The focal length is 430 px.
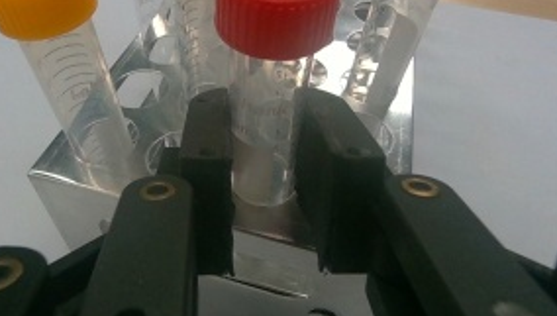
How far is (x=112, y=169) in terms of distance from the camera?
0.11m

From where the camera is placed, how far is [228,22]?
0.06 meters

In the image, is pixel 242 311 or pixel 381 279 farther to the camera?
pixel 242 311

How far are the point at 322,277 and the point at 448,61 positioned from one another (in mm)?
227

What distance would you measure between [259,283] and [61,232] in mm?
63

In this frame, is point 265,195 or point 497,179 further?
point 497,179

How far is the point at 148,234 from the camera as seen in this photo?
2.42 inches

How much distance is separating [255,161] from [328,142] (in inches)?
0.65

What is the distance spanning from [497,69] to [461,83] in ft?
0.10

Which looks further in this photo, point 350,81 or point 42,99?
point 42,99

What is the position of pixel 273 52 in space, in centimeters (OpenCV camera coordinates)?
(-0.1, -1.6, 6.3)

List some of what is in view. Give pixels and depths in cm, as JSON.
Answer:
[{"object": "red-capped plastic tube", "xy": [273, 2], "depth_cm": 5.6}]

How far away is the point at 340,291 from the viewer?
103 millimetres

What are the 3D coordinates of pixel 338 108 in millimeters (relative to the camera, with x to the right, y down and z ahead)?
(12, -10, 91)

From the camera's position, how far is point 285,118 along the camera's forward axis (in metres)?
0.08

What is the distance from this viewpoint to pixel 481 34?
307mm

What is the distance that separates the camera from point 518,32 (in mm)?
313

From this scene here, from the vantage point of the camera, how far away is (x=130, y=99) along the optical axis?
129 millimetres
